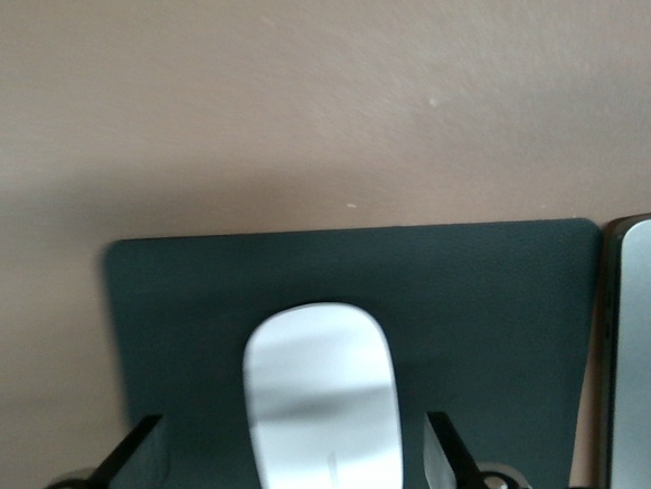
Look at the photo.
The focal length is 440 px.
the spot at (103, 31) camera distance ... 15.3 cm
the spot at (341, 400) camera distance ... 16.9 cm
the white mouse at (320, 403) camera distance ... 16.9 cm
the spot at (354, 472) camera distance ... 17.7 cm
the spot at (493, 295) camera distance ... 18.8 cm
the spot at (112, 156) camera distance ... 16.2 cm
distance from camera to the spot at (31, 350) ... 17.6 cm
